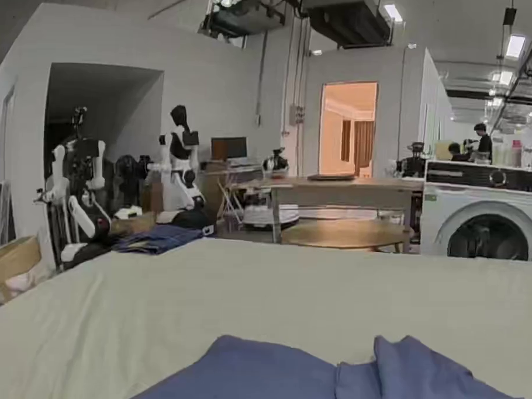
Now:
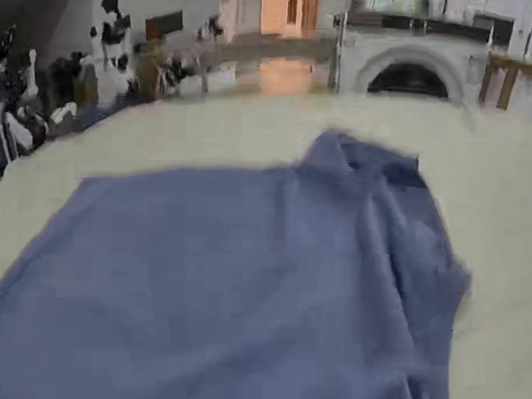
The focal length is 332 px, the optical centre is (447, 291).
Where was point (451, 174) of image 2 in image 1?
out of view
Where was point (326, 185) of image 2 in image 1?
out of view
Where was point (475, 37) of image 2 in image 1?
out of view
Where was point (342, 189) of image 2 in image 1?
out of view
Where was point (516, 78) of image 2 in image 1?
out of view
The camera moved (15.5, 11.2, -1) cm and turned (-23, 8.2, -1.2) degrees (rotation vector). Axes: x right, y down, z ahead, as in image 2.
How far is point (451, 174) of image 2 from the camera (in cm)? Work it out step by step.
Match in image 1: out of view, so can't triangulate
Depth by eye: about 49.2 cm
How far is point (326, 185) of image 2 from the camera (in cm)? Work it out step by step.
Match in image 1: out of view, so can't triangulate
Depth by eye: about 36.2 cm
